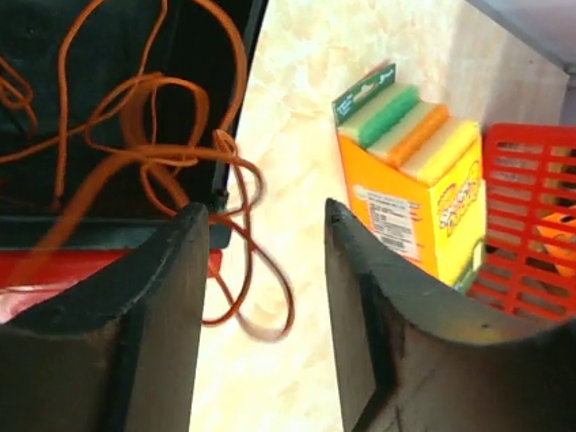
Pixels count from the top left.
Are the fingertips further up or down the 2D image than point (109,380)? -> In the 2D image, the fingertips appear further up.
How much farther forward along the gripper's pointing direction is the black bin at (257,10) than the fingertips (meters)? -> 0.104 meters ahead.
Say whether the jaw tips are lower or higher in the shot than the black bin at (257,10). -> The jaw tips are lower in the shot.
